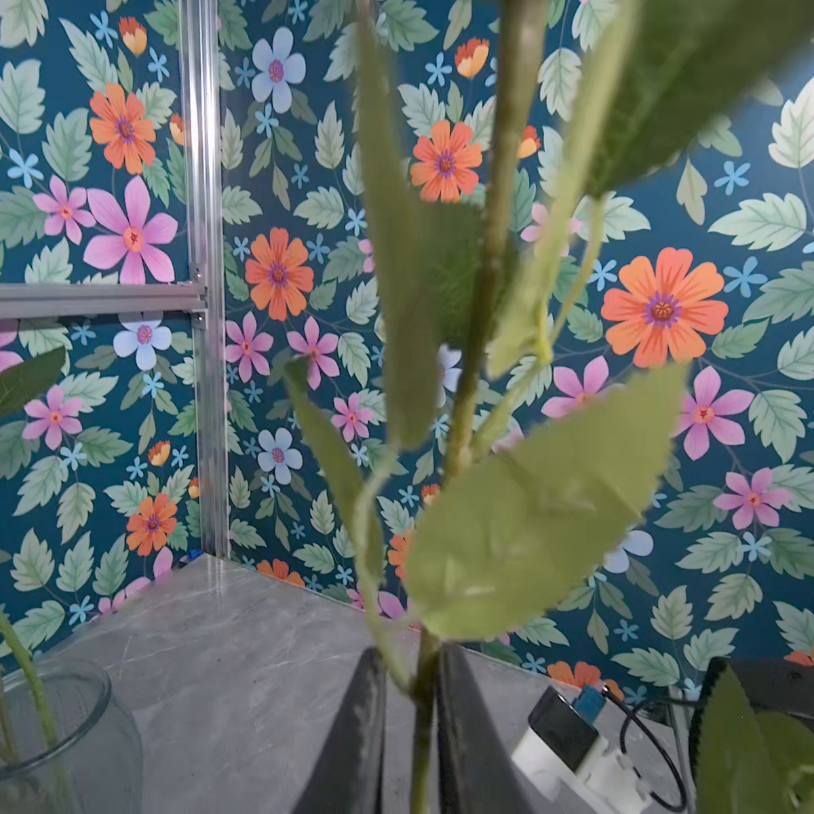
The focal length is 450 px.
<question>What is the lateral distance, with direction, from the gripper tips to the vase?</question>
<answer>19.3 cm to the left</answer>
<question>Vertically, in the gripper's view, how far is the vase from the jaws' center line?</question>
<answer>20.9 cm down</answer>
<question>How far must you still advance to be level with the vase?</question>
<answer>8.9 cm</answer>
